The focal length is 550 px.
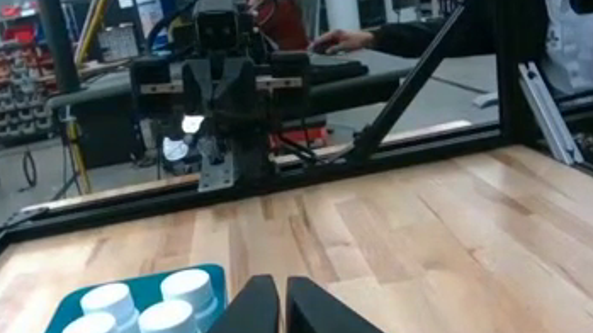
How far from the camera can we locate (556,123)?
0.734 m

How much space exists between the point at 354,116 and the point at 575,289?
68.2 cm

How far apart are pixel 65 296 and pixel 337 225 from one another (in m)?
0.306

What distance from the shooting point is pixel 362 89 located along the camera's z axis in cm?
107.9

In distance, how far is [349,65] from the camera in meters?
1.125

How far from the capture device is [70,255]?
650 millimetres

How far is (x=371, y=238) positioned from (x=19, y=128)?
452.3 centimetres

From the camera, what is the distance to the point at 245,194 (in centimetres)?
75.4

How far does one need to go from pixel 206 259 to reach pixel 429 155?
35.2 centimetres

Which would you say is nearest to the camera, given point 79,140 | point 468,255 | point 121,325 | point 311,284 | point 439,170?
point 311,284

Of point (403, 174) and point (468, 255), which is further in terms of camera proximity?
point (403, 174)

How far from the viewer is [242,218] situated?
683mm

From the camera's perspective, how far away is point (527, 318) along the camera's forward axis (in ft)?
1.376

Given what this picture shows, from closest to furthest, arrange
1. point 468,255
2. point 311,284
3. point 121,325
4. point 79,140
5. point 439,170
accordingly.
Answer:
point 311,284 → point 121,325 → point 468,255 → point 439,170 → point 79,140

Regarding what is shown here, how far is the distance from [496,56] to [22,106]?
4410mm

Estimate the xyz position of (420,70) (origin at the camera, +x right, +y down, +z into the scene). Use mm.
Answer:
(164, -128, 776)

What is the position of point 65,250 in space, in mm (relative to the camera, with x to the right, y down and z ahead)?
(-296, 107, 669)

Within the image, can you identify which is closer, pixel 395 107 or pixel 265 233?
pixel 265 233

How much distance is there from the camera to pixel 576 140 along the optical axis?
0.736 meters

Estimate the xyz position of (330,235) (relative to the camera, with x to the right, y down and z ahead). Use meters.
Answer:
(0.035, 0.075, 0.604)

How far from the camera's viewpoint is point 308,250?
1.890ft

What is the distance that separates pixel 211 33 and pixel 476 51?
1.455ft

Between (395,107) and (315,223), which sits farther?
(395,107)
